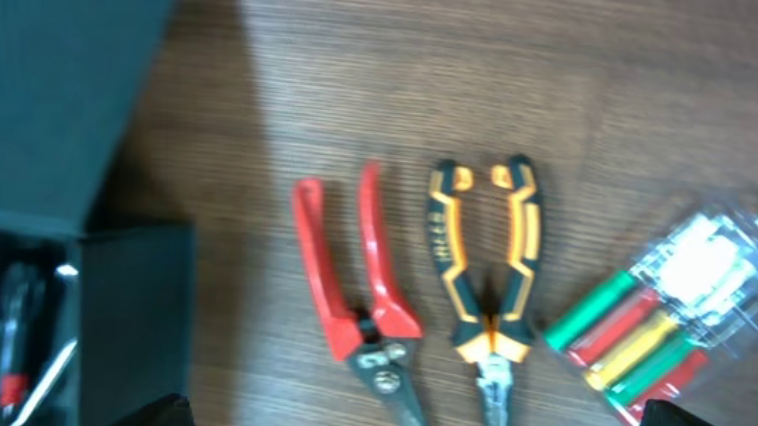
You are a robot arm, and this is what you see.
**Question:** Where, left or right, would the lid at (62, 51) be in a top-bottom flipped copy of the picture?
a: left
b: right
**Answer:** a

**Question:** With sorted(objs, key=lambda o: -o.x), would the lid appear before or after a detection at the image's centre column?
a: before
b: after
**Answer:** b

